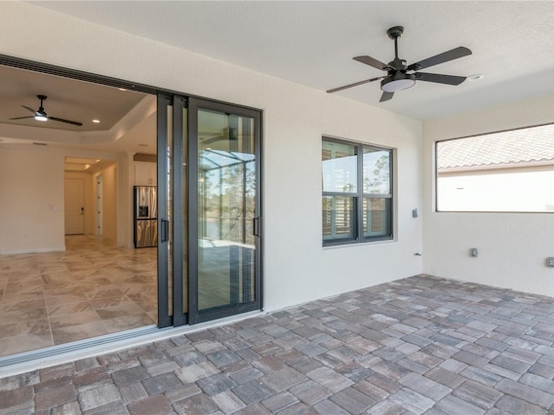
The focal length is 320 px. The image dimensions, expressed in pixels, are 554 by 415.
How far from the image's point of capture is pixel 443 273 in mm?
5680

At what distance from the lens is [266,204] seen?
12.2 feet

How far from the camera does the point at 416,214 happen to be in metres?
5.82

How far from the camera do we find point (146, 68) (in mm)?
2935

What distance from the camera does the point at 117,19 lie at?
2.62 m

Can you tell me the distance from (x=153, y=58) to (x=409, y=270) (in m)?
5.00

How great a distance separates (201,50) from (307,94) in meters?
1.52

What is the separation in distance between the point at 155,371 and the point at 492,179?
542 centimetres

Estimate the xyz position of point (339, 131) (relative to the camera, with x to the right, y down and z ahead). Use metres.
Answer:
(0.88, -1.07, 4.56)

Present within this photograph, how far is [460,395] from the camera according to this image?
2.17 metres

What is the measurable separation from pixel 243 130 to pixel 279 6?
142 centimetres

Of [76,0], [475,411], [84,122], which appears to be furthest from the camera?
[84,122]

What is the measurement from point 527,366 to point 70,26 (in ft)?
14.7

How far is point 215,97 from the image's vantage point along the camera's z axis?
337 centimetres

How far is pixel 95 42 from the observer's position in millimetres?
2668

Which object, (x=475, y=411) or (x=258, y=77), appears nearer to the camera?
(x=475, y=411)

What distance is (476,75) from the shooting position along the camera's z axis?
3864 millimetres

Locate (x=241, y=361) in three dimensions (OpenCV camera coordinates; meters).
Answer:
(-0.28, 1.23, 2.56)

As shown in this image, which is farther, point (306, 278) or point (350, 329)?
point (306, 278)

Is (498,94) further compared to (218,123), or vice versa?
(498,94)

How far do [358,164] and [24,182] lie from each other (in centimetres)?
799

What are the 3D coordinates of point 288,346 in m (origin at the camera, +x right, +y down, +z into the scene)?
(0.10, 1.23, 2.86)

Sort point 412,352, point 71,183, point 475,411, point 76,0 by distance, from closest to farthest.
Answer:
point 475,411 → point 76,0 → point 412,352 → point 71,183
